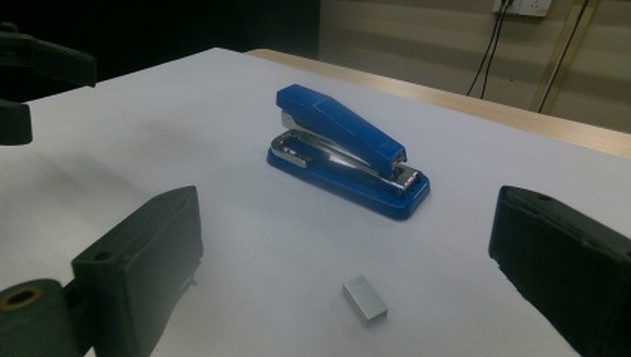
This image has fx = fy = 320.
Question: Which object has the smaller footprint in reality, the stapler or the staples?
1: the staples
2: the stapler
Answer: 1

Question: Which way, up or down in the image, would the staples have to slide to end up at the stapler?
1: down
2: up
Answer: 2

